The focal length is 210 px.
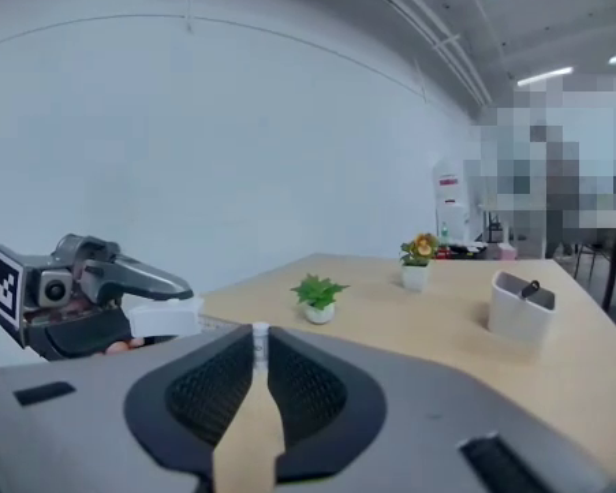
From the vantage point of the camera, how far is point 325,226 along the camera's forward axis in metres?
1.224

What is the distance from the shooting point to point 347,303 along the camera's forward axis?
0.529 m

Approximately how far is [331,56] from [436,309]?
1.731 meters

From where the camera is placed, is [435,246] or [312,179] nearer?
[435,246]

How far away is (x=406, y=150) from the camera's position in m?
1.788

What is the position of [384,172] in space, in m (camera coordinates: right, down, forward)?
(0.618, -0.559, 1.563)

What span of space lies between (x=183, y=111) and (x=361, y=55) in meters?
1.715

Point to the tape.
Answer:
[258,342]

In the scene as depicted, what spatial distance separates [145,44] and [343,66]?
1.399 metres

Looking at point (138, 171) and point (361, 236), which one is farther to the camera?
point (361, 236)

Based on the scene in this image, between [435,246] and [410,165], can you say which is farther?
[410,165]

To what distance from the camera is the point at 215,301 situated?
1.878ft

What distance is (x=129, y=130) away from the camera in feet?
1.832

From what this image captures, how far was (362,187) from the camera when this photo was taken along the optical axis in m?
1.409

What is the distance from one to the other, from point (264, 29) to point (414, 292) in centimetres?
160.6

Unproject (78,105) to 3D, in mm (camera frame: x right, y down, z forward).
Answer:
(-933, -577, 391)

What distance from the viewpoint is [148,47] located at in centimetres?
51.3

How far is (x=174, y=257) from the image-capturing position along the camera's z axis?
2.436 ft
